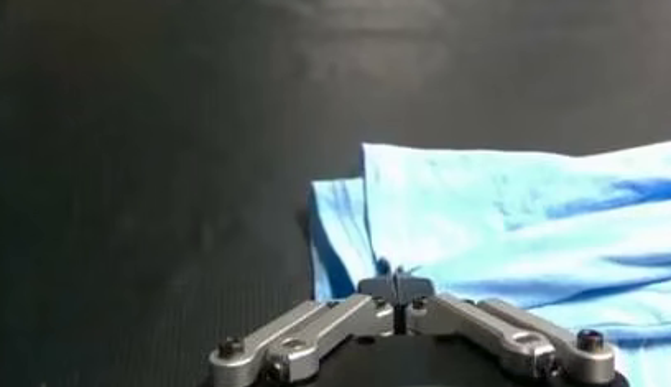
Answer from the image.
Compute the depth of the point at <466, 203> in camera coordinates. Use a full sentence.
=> The range from the camera to the point at <466, 203> is 27.8 centimeters.
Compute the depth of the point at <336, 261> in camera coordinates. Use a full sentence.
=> The range from the camera to the point at <336, 261> is 26.4 centimeters.
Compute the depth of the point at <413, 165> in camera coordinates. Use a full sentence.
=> The range from the camera to the point at <413, 165> is 29.4 centimeters.
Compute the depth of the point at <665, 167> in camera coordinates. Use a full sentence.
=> The range from the camera to the point at <665, 167> is 29.3 centimeters.
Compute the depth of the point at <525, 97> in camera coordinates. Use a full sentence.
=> The range from the camera to the point at <525, 97> is 35.7 centimeters.
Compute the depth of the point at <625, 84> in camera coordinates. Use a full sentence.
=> The range from the camera to the point at <625, 84> is 37.2 centimeters.
